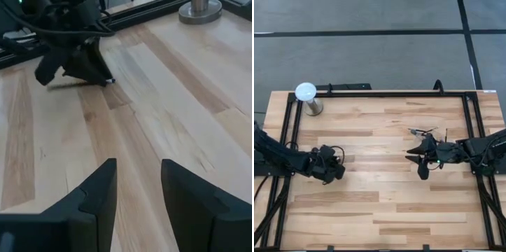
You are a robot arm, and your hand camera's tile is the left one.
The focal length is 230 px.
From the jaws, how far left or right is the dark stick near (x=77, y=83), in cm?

Left by 8.9 centimetres.

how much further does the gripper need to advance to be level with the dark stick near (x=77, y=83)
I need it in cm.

Approximately 34.6 centimetres.

